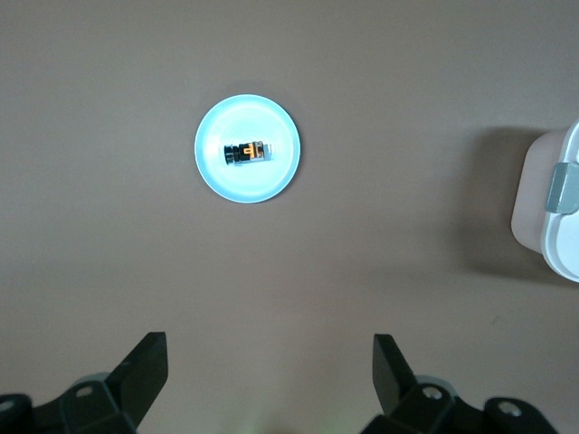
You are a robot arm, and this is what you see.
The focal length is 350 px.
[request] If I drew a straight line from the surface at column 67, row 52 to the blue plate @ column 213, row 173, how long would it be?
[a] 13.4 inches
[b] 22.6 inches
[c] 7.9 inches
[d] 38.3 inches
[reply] [a]
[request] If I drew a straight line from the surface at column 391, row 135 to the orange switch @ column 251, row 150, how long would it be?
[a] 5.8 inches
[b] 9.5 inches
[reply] [b]
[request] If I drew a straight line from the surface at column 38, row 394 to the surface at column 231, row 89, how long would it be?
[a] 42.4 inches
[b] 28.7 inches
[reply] [b]
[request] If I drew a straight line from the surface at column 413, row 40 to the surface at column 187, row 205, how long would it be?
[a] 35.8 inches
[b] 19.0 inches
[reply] [b]
